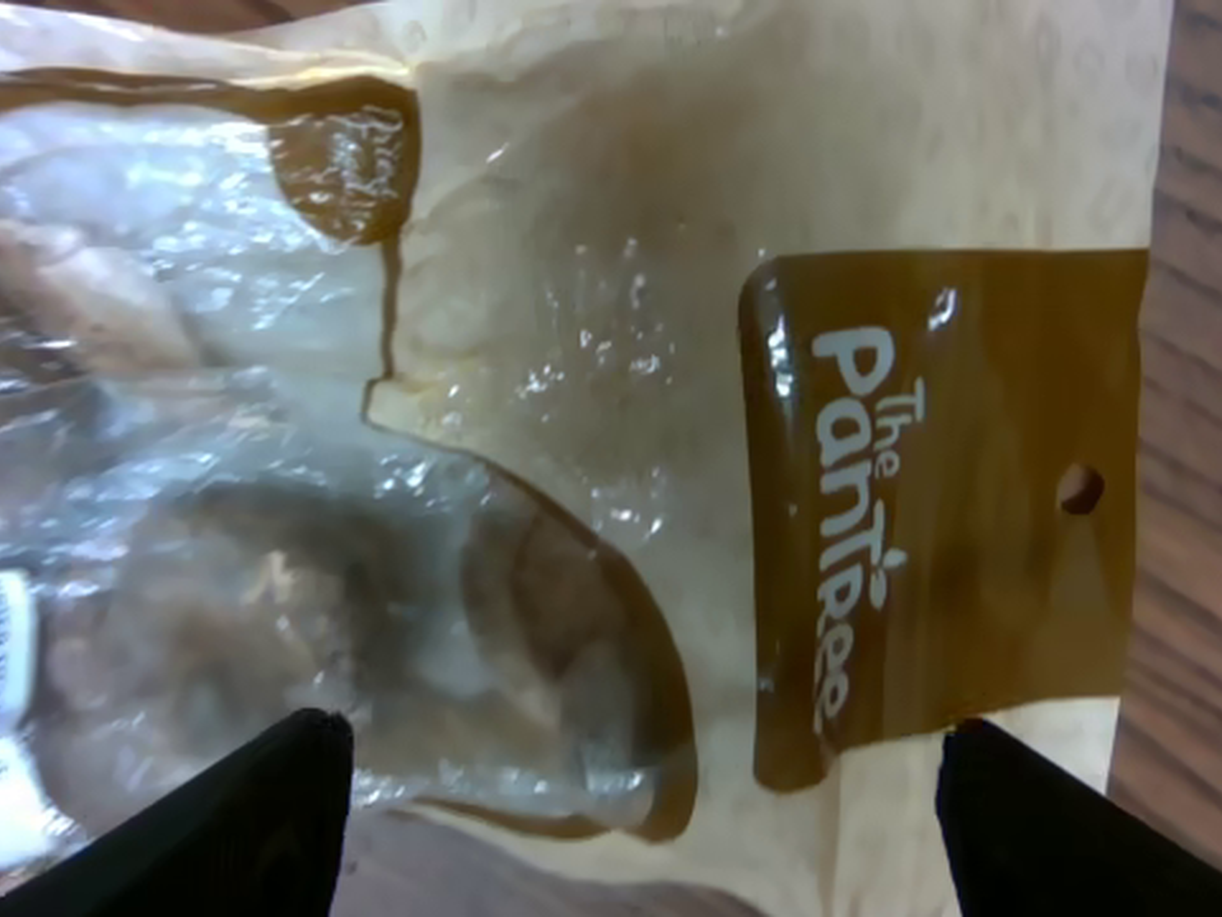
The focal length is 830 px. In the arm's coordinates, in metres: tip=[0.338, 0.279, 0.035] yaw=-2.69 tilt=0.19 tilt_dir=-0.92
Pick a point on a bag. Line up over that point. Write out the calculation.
Bag: at (693, 255)
Spot straight below the gripper: (653, 686)
Error right in the picture ≈ 0.005 m
Error up in the picture ≈ 0.056 m
Picture right, in the arm's axes = (cos(yaw), sin(yaw)) = (cos(-2.69), sin(-2.69)) = (-0.900, -0.436)
Picture up, in the arm's axes = (-sin(yaw), cos(yaw)) = (0.436, -0.900)
Move = error right * picture right + error up * picture up = 0.005 * (-0.900, -0.436) + 0.056 * (0.436, -0.900) = (0.020, -0.053) m
Target = tip + move = (0.338, 0.279) + (0.020, -0.053) = (0.358, 0.226) m
Length of the move = sqrt(0.020^2 + (-0.053)^2) = 0.057 m
Lined up already (within 0.02 m)? 0.057 >= 0.02, so no
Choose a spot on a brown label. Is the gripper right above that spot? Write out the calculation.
Brown label: at (943, 360)
Spot straight below the gripper: (653, 686)
Error right in the picture ≈ 0.037 m
Error up in the picture ≈ 0.043 m
Picture right, in the arm's axes = (cos(yaw), sin(yaw)) = (cos(-2.69), sin(-2.69)) = (-0.900, -0.436)
Picture up, in the arm's axes = (-sin(yaw), cos(yaw)) = (0.436, -0.900)
Move = error right * picture right + error up * picture up = 0.037 * (-0.900, -0.436) + 0.043 * (0.436, -0.900) = (-0.015, -0.055) m
Target = tip + move = (0.338, 0.279) + (-0.015, -0.055) = (0.323, 0.224) m
Length of the move = sqrt((-0.015)^2 + (-0.055)^2) = 0.057 m
Lined up (within 0.02 m)? 0.057 >= 0.02, so no
